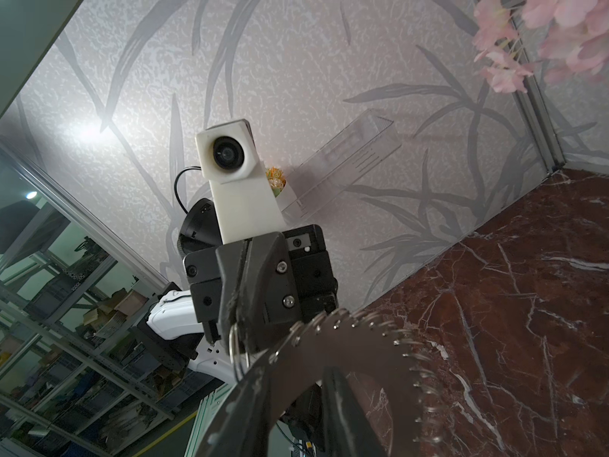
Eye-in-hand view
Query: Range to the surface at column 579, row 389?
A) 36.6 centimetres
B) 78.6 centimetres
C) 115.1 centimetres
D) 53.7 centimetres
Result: A
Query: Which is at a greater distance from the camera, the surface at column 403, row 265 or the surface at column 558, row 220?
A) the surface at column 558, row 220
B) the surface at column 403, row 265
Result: B
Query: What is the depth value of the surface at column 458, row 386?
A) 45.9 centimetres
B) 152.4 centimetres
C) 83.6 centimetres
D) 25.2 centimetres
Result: A
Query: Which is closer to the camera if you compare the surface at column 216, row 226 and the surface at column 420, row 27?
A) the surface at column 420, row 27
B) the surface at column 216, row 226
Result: B
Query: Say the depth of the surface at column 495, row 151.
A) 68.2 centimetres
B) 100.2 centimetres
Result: A
